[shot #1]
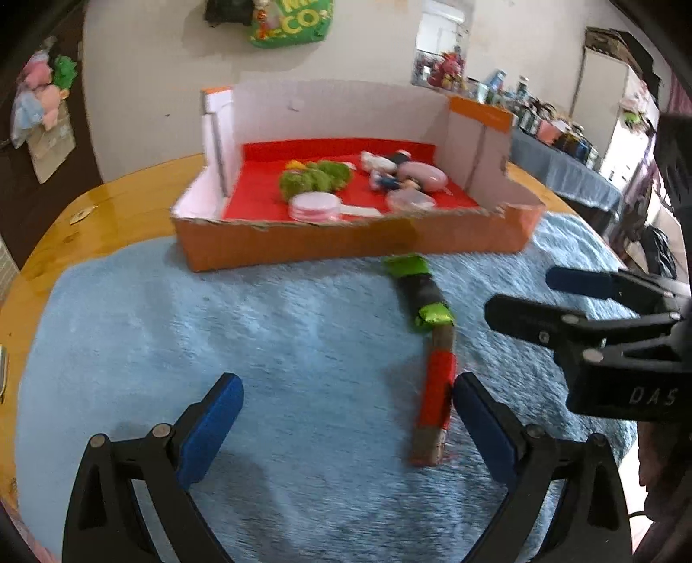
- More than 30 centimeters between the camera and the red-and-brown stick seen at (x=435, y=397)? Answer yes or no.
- no
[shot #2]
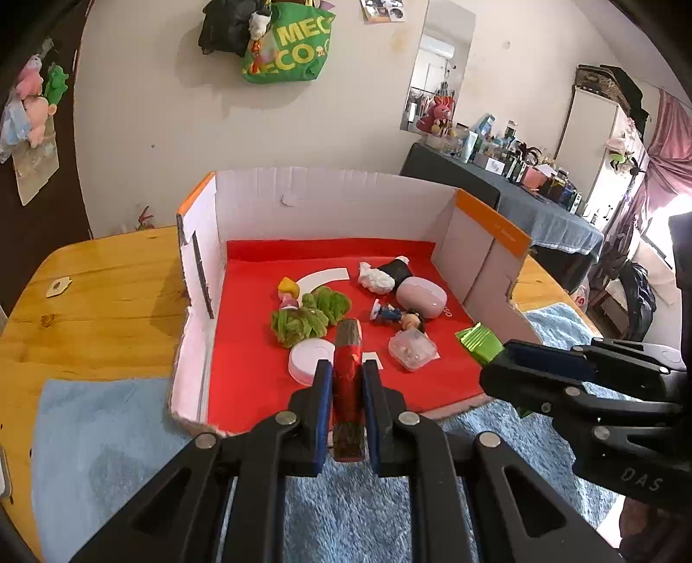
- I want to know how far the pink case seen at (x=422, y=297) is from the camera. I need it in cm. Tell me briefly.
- 24.7 centimeters, roughly.
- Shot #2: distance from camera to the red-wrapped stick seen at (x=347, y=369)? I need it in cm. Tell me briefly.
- Looks like 11.8 centimeters.
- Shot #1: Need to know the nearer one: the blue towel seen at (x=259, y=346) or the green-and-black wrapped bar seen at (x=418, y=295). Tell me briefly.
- The blue towel, by the look of it.
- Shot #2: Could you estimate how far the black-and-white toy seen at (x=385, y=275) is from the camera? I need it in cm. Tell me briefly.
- 27.1 centimeters or so.
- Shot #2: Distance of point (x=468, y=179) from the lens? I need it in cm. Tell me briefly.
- Looks like 84.3 centimeters.
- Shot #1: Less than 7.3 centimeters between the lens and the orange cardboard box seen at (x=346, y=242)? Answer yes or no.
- no
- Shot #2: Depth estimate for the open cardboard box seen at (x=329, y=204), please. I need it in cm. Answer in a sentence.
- The open cardboard box seen at (x=329, y=204) sits about 26.9 centimeters away.
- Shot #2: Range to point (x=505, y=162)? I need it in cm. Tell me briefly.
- About 106.3 centimeters from the camera.
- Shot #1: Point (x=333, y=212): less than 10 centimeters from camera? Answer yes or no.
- no
